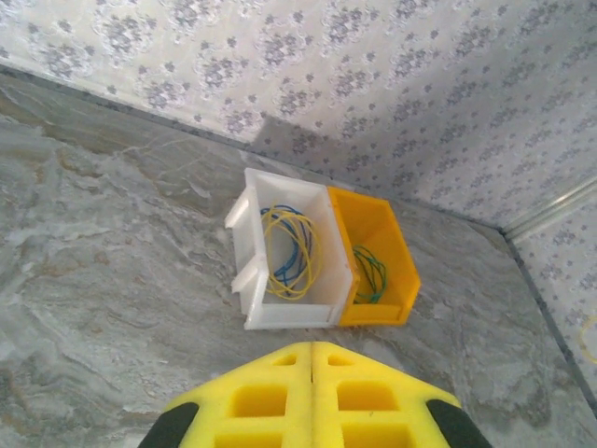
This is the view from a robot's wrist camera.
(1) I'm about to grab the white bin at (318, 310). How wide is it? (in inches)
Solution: 5 in.
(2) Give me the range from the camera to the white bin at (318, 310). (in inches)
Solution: 17 in.
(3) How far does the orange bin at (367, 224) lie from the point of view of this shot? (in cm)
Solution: 58 cm.
